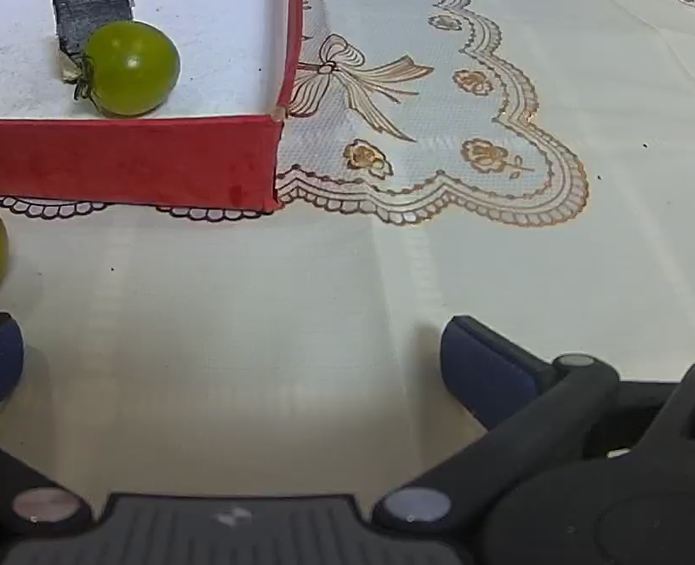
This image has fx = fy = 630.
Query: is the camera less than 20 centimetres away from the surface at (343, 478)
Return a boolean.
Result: true
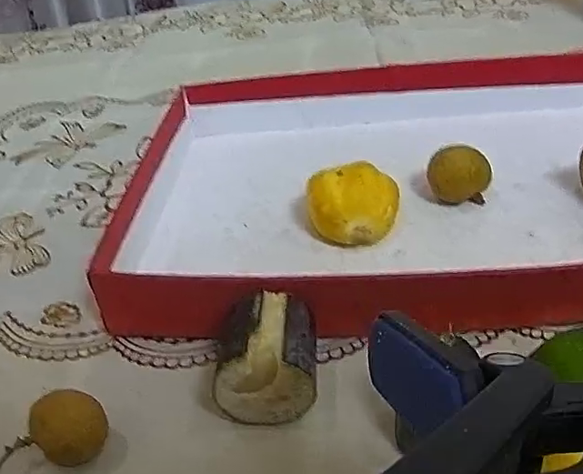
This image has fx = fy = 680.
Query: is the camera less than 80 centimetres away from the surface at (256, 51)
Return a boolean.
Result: true
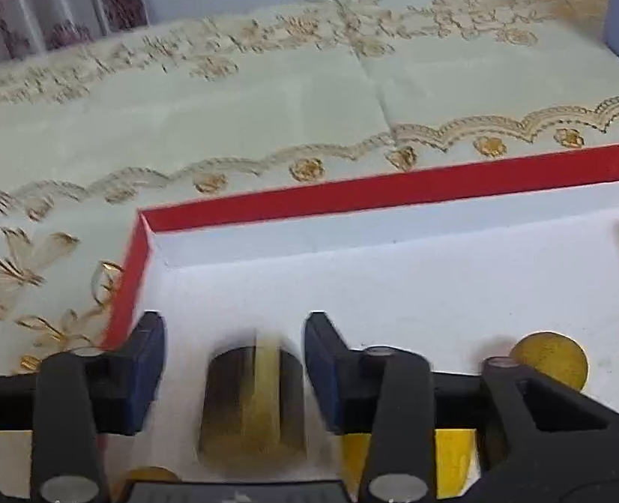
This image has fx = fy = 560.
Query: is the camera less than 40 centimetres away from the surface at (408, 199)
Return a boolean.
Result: true
